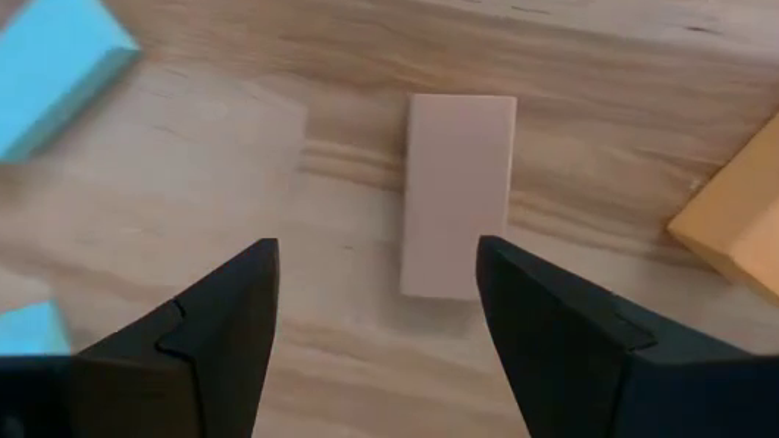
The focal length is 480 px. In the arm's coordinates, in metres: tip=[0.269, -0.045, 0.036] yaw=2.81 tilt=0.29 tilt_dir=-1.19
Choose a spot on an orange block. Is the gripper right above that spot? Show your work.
Orange block: at (748, 209)
Spot straight below the gripper: (400, 210)
Gap right in the picture ≈ 0.089 m
Gap up in the picture ≈ 0.009 m
Picture right, in the arm's axes = (cos(yaw), sin(yaw)) = (cos(2.81), sin(2.81)) = (-0.946, 0.326)
Picture up, in the arm's axes = (-sin(yaw), cos(yaw)) = (-0.326, -0.946)
Move = gap right × picture right + gap up × picture up = 0.089 × (-0.946, 0.326) + 0.009 × (-0.326, -0.946) = (-0.087, 0.020) m
New position = tip + move = (0.269, -0.045) + (-0.087, 0.020) = (0.182, -0.025) m
Distance to move = √((-0.087)² + 0.020²) = 0.089 m
Lined up (within 0.02 m)? 0.089 ≥ 0.02, so no
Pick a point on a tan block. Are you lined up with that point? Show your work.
Tan block: at (460, 196)
Spot straight below the gripper: (400, 210)
Gap right in the picture ≈ 0.019 m
Gap up in the picture ≈ 0.006 m
Picture right, in the arm's axes = (cos(yaw), sin(yaw)) = (cos(2.81), sin(2.81)) = (-0.946, 0.326)
Picture up, in the arm's axes = (-sin(yaw), cos(yaw)) = (-0.326, -0.946)
Move = gap right × picture right + gap up × picture up = 0.019 × (-0.946, 0.326) + 0.006 × (-0.326, -0.946) = (-0.020, 0.001) m
New position = tip + move = (0.269, -0.045) + (-0.020, 0.001) = (0.249, -0.044) m
Distance to move = √((-0.020)² + 0.001²) = 0.02002 m
Lined up (within 0.02 m)? 0.02002 ≥ 0.02, so no
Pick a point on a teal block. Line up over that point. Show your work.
Teal block: at (38, 68)
Spot straight below the gripper: (400, 210)
Gap right in the picture ≈ -0.117 m
Gap up in the picture ≈ 0.047 m
Picture right, in the arm's axes = (cos(yaw), sin(yaw)) = (cos(2.81), sin(2.81)) = (-0.946, 0.326)
Picture up, in the arm's axes = (-sin(yaw), cos(yaw)) = (-0.326, -0.946)
Move = gap right × picture right + gap up × picture up = -0.117 × (-0.946, 0.326) + 0.047 × (-0.326, -0.946) = (0.095, -0.083) m
New position = tip + move = (0.269, -0.045) + (0.095, -0.083) = (0.364, -0.128) m
Distance to move = √(0.095² + (-0.083)²) = 0.126 m
Already lined up (within 0.02 m)? 0.126 ≥ 0.02, so no
